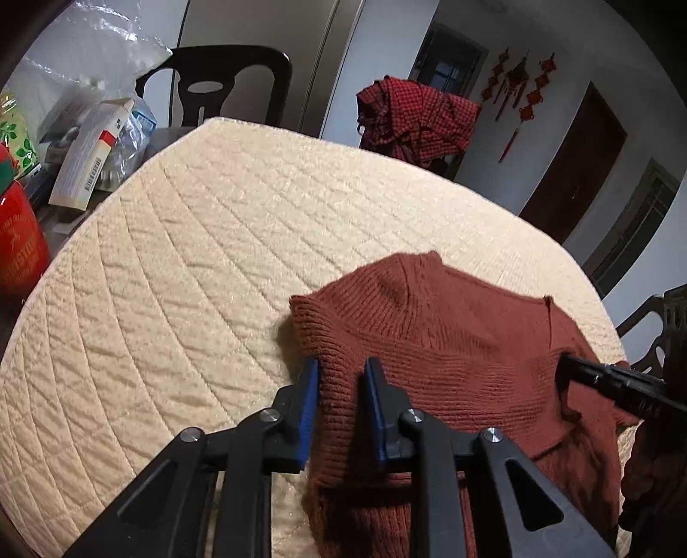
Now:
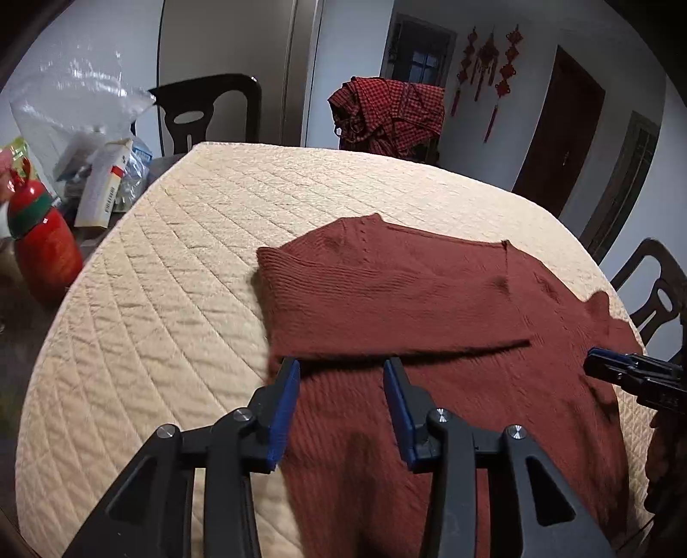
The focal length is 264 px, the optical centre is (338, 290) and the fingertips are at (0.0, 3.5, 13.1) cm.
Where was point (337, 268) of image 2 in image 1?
[397, 348]
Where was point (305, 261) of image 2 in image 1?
[357, 330]
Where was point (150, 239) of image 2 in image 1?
[135, 241]
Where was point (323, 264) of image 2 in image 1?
[380, 338]
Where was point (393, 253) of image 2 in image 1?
[454, 310]
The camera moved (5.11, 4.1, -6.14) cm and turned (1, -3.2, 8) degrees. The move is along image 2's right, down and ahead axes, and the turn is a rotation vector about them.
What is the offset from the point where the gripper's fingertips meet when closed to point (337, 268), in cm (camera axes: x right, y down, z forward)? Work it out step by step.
Match in image 1: (397, 348)
Lens distortion: small
Without the rotation = (397, 348) rotated by (-1, 3.2, -8) degrees = (421, 344)
Disparity in x = 421 − 337 = 84 px
Pixels from centre = 421 − 338 = 83 px
Depth = (focal length × move right − pixels from centre × move ahead) / disparity = (264 × 5.11 − 83 × (-6.14)) / 84 = (1349.04 − (-509.62)) / 84 = 1858.66 / 84 = 22.1 cm
Right of the camera = (x − centre x) × depth / focal length = (337 − 338) × 22.1 / 264 = -0.1 cm
Down from the camera = (y − centre y) × depth / focal length = (268 − 290) × 22.1 / 264 = -1.8 cm
Offset = (right, down, depth) − fingertips = (-0.1, -1.8, 22.1) − (0.0, 3.5, 13.1) = (-0.1, -5.3, 9.0) cm
If I closed now, would that point be between the fingertips? no
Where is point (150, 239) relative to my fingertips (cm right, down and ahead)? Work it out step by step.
Match in image 1: (135, 241)
Lens distortion: too large to triangulate
Depth by eye ≈ 22.5 cm
Right of the camera ≈ -20.1 cm
Down from the camera ≈ -5.4 cm
Offset = (right, down, depth) − fingertips = (-20.1, -5.4, 22.5) − (0.0, 3.5, 13.1) = (-20.1, -8.9, 9.4) cm
If I closed now, would that point be between the fingertips? no
